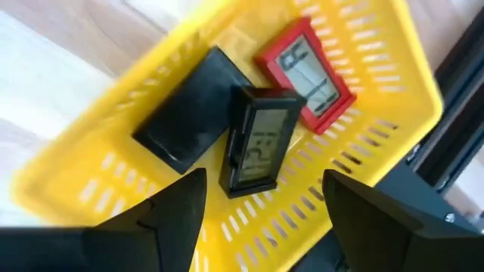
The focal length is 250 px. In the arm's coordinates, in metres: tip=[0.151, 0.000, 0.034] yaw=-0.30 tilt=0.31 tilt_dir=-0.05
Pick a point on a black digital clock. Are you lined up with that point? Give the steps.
Black digital clock: at (257, 140)
Going straight down, the gripper lands at: (247, 159)
Error right in the image ≈ 0.004 m
Error up in the image ≈ 0.010 m
Image right, in the arm's axes = (cos(yaw), sin(yaw)) = (cos(-0.30), sin(-0.30)) = (0.955, -0.296)
Image up, in the arm's axes = (-sin(yaw), cos(yaw)) = (0.296, 0.955)
Move = error right · image right + error up · image up = 0.004 · (0.955, -0.296) + 0.010 · (0.296, 0.955) = (0.007, 0.008) m
New position = tip + move = (0.151, 0.000) + (0.007, 0.008) = (0.158, 0.008) m
Distance to move = √(0.007² + 0.008²) = 0.011 m
Lined up (within 0.02 m)? 0.011 < 0.02, so yes
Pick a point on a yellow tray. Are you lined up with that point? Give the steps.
Yellow tray: at (363, 158)
Going straight down, the gripper lands at: (247, 159)
Error right in the image ≈ 0.066 m
Error up in the image ≈ -0.003 m
Image right, in the arm's axes = (cos(yaw), sin(yaw)) = (cos(-0.30), sin(-0.30)) = (0.955, -0.296)
Image up, in the arm's axes = (-sin(yaw), cos(yaw)) = (0.296, 0.955)
Move = error right · image right + error up · image up = 0.066 · (0.955, -0.296) + (-0.003) · (0.296, 0.955) = (0.062, -0.022) m
New position = tip + move = (0.151, 0.000) + (0.062, -0.022) = (0.213, -0.022) m
Distance to move = √(0.062² + (-0.022)²) = 0.066 m
Lined up (within 0.02 m)? 0.066 ≥ 0.02, so no
